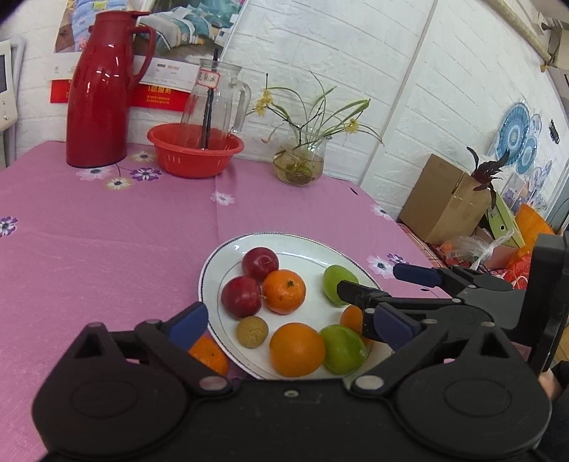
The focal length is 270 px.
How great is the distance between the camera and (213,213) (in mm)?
367

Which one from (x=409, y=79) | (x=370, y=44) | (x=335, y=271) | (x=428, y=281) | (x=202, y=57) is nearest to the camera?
(x=428, y=281)

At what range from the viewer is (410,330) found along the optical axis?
0.093m

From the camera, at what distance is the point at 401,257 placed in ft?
1.460

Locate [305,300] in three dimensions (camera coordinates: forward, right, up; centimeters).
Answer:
(27.9, 1.5, -6.1)

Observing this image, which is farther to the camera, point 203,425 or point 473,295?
point 473,295

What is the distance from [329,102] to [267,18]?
0.250 m

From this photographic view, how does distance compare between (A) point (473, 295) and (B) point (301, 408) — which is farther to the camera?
(A) point (473, 295)

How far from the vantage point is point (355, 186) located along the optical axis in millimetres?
681

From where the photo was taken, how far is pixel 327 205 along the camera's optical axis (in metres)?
0.515

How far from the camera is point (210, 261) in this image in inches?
9.52

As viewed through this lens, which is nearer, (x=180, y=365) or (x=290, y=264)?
(x=180, y=365)

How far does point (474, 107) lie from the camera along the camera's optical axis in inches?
25.14

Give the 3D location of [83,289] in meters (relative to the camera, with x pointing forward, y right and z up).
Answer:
(0.192, -0.199, -0.044)

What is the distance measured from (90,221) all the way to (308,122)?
484 mm

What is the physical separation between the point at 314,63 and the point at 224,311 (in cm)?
53.7

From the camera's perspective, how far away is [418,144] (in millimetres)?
687

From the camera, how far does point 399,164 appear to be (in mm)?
715

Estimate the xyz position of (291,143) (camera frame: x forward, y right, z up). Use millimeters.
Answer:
(513, -2, 205)

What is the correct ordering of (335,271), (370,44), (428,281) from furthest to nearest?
(370,44)
(335,271)
(428,281)

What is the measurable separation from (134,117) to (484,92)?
1.030 metres

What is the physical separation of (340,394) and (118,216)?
13.47 inches

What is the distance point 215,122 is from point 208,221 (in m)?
0.202
